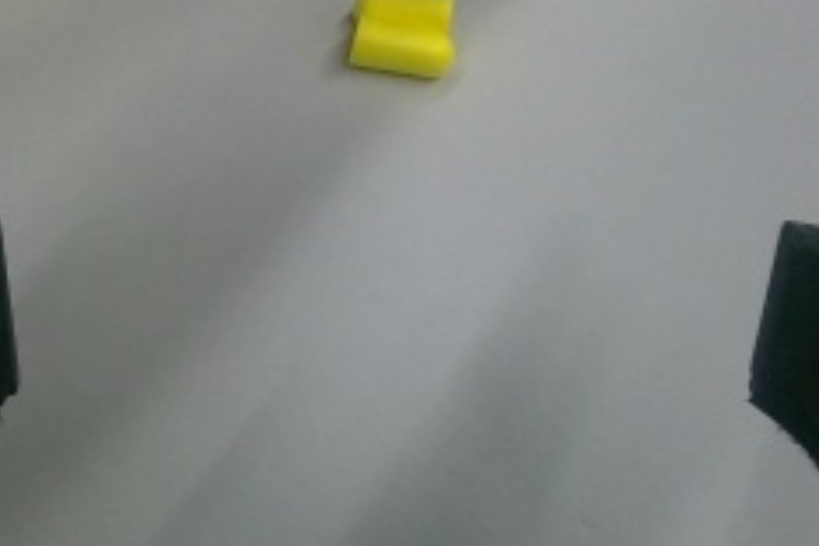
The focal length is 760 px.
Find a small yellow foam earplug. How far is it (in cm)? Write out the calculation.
Location: (404, 19)
Opposite edges: (356, 31), (450, 37)
Apparent size = √((450 − 356)² + (37 − 31)²) = 94 px
Real size ≈ 2.3 cm
Depth = focal length × real size ÷ apparent size = 760 × 2.3 ÷ 94 = 18.6 cm
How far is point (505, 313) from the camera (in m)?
0.158
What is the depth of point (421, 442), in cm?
14.2
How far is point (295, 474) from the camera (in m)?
0.138
